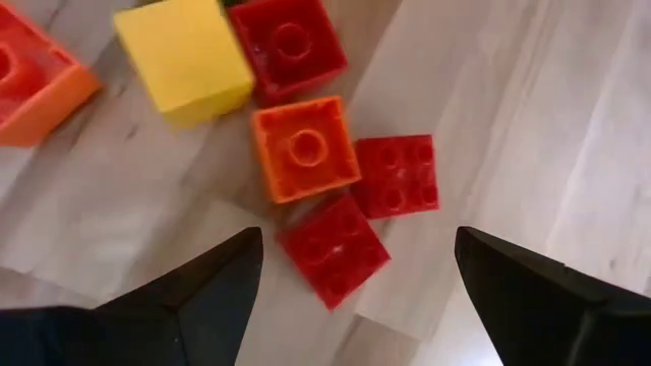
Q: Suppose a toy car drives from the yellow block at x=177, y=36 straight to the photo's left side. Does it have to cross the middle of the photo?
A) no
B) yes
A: A
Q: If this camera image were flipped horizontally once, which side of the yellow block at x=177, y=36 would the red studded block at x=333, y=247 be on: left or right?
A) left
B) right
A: A
